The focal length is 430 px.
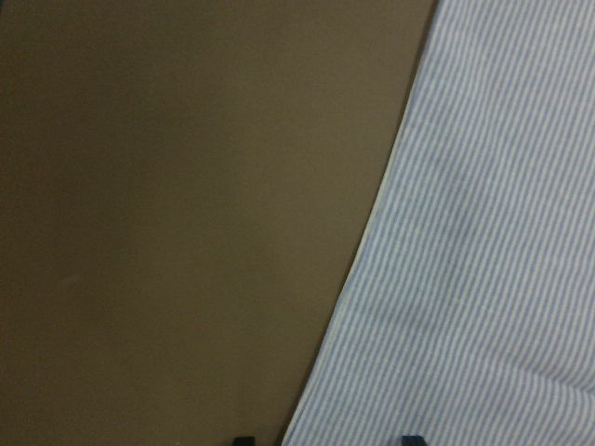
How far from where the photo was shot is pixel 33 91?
0.518ft

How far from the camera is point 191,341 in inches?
5.96

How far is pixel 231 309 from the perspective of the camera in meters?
0.152

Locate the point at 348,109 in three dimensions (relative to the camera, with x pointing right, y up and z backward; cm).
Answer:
(1.8, 4.2, -15.5)

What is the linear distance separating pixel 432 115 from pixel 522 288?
68 millimetres

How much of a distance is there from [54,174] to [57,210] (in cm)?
1.3

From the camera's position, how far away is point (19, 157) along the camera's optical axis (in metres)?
0.156

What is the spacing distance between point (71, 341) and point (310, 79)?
4.96 inches

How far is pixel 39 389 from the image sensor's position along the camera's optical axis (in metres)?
0.151

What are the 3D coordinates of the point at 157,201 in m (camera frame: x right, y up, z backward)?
(-0.050, 0.009, -0.154)

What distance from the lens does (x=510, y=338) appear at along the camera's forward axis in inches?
5.84

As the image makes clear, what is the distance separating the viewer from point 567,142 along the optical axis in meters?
0.152

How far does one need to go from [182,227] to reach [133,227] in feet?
0.058

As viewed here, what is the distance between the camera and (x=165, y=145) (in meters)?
0.156

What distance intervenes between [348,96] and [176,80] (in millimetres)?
63

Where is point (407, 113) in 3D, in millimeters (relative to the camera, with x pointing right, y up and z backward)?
(39, 40, -155)

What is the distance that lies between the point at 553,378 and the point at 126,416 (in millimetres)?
148

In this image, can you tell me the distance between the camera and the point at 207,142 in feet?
0.510
